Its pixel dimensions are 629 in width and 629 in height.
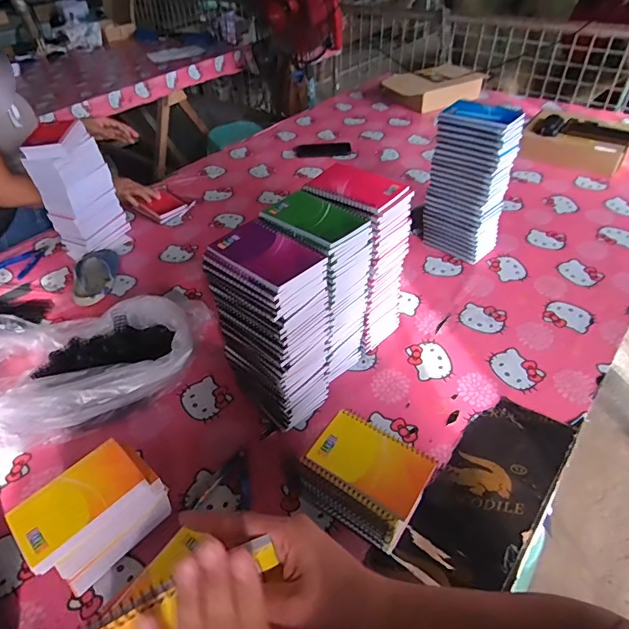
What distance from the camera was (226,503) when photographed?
1.978ft

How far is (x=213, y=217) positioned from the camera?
3.818 ft

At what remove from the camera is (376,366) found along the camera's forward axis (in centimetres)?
77.1

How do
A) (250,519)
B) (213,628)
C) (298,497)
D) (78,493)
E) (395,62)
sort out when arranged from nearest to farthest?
1. (213,628)
2. (250,519)
3. (78,493)
4. (298,497)
5. (395,62)

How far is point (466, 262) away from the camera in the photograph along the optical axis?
0.97 m

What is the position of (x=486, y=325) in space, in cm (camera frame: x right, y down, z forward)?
(32.3, 2.2, 83.3)

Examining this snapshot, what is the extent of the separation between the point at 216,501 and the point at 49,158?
76.6cm

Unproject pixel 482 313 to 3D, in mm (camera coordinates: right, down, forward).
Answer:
(323, -2, 851)

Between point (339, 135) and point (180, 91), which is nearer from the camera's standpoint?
point (339, 135)

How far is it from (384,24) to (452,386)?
1927 mm

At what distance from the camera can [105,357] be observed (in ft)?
2.50

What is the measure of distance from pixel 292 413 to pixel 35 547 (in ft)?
1.13

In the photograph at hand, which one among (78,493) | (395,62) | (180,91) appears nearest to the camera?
(78,493)

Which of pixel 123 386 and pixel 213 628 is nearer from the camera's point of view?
pixel 213 628

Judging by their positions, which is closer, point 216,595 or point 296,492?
point 216,595

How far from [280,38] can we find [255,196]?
1.29m

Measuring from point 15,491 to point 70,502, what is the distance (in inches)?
8.19

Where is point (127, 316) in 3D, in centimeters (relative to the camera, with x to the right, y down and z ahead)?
(-34.7, 0.5, 82.2)

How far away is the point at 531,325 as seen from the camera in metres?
0.82

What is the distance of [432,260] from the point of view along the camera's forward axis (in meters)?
0.98

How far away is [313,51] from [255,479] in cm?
211.4

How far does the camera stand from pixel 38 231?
3.879 feet

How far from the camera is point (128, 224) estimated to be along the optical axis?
112.7 cm
